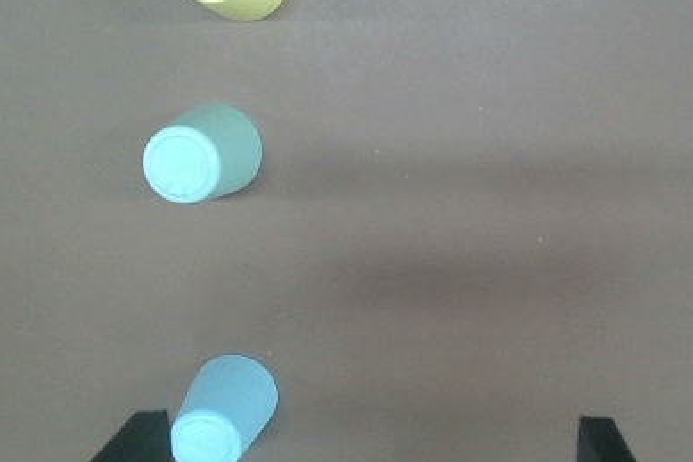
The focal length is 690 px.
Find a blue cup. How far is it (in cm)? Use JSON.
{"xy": [230, 402], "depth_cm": 54.4}
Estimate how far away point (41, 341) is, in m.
0.605
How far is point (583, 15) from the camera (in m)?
0.544
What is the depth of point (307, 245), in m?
0.584
